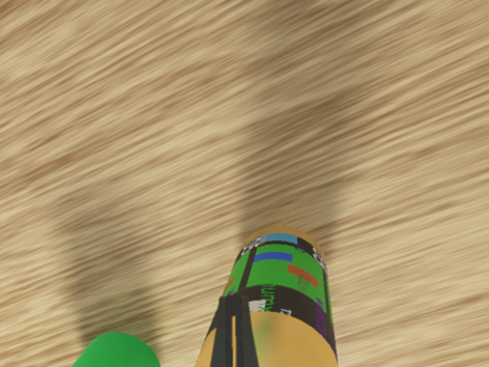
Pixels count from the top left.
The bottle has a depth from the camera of 16.2 centimeters.
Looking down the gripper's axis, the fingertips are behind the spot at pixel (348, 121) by 17.0 centimeters.
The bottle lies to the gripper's right.
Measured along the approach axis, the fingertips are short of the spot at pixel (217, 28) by 19.2 centimeters.
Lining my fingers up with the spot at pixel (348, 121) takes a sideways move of 7.3 centimeters to the right.
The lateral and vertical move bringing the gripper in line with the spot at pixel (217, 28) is 0.9 centimeters to the left and 6.0 centimeters up.
